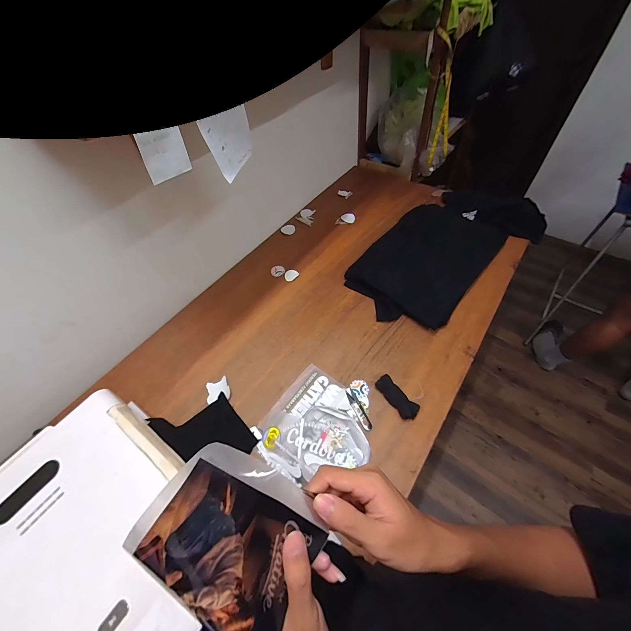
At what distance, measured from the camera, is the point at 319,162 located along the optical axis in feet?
4.888

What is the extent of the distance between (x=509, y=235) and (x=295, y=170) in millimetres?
1027

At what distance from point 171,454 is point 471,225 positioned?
4.296 ft

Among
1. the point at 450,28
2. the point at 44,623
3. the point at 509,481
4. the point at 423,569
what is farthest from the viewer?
the point at 509,481

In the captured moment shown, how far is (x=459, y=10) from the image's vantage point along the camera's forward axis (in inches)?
40.51

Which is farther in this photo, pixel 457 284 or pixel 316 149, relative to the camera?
pixel 316 149

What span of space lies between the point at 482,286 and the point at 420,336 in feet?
1.060

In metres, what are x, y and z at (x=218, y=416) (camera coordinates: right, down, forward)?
(-0.267, 0.276, 0.793)

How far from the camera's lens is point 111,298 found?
88.4cm

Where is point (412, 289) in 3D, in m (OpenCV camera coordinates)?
(0.306, -0.082, 0.917)

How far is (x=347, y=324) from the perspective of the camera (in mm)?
955

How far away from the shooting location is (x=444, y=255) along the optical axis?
1262mm

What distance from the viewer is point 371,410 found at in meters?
0.791

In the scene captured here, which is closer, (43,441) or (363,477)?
(363,477)

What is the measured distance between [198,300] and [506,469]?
159.1 centimetres

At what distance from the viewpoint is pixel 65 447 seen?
60.9 centimetres

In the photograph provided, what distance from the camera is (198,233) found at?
1025 mm

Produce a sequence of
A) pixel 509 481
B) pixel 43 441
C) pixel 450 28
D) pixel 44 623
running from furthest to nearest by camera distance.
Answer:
pixel 509 481 > pixel 450 28 > pixel 43 441 > pixel 44 623

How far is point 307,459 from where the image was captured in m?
0.693

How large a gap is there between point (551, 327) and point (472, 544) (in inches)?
74.05

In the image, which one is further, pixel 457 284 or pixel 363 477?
pixel 457 284

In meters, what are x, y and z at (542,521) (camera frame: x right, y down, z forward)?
(0.982, 0.889, 1.251)

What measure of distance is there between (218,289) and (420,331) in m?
0.747
